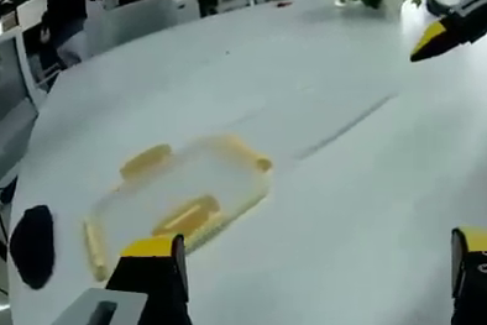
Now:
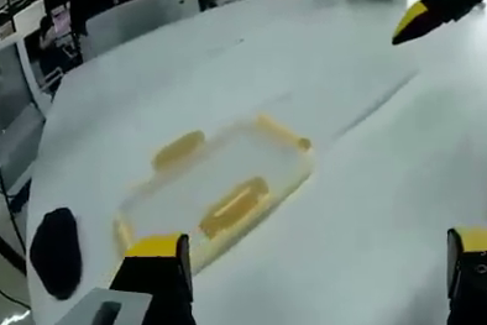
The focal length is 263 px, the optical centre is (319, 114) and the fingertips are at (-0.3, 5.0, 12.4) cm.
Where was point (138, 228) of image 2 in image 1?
[107, 232]
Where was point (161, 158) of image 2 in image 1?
[129, 167]
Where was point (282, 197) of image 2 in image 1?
[234, 215]
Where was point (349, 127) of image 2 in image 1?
[313, 149]
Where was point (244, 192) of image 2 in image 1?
[193, 208]
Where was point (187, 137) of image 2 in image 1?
[153, 150]
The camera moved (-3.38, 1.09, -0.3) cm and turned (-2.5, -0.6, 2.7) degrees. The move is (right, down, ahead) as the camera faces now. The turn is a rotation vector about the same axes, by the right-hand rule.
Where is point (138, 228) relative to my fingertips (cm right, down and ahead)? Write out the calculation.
Match in image 1: (107, 232)
Lens distortion: too large to triangulate
Estimated depth ≈ 17.8 cm
Right of the camera ≈ -16.2 cm
Down from the camera ≈ 10.3 cm
Offset = (right, down, depth) - fingertips = (-16.2, 10.3, 17.8) - (-0.3, 5.0, 12.4) = (-15.9, 5.3, 5.4) cm
Between the fingers? no
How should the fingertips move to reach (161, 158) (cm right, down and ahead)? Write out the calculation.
Match in image 1: (129, 167)
Lens distortion: too large to triangulate
Estimated depth ≈ 20.8 cm
Right of the camera ≈ -14.5 cm
Down from the camera ≈ 4.1 cm
Offset = (right, down, depth) - fingertips = (-14.5, 4.1, 20.8) - (-0.3, 5.0, 12.4) = (-14.2, -0.9, 8.4) cm
Between the fingers? no
